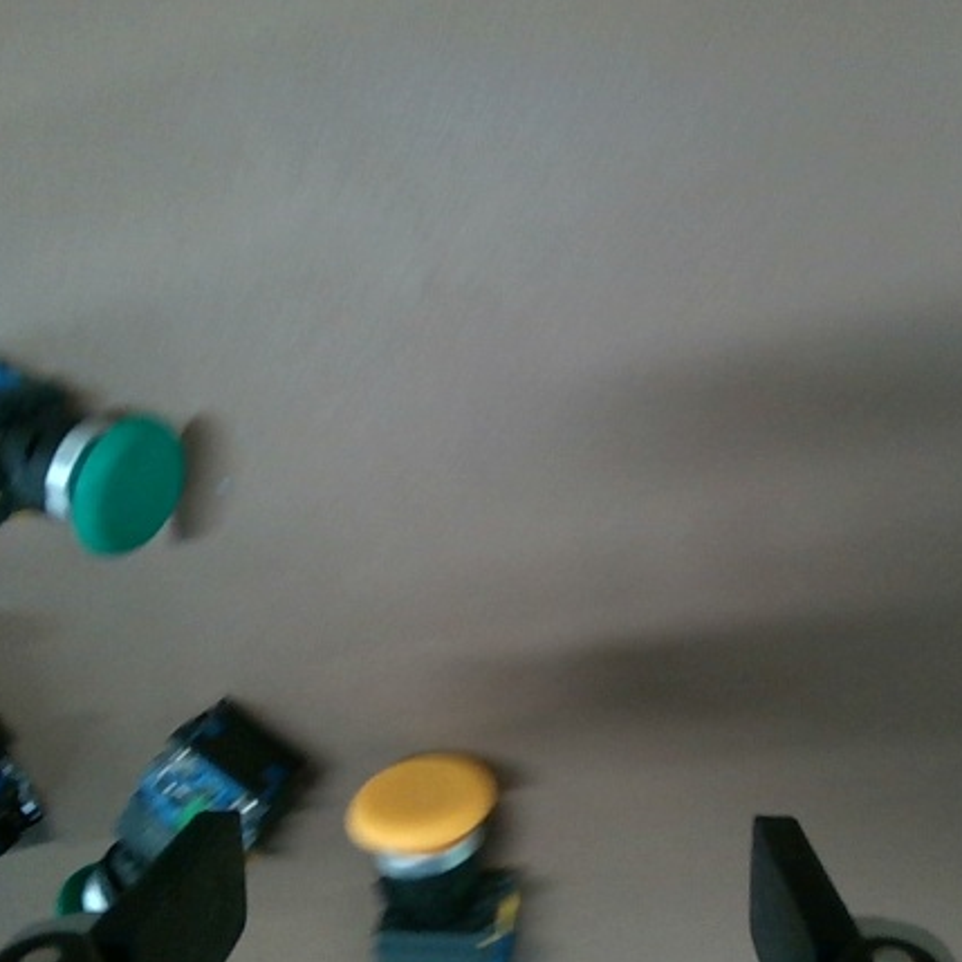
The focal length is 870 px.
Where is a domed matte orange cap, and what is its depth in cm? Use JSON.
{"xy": [431, 799], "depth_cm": 23.6}
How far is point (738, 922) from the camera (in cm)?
25.3
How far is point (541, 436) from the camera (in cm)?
22.7
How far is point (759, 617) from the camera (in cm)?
23.1
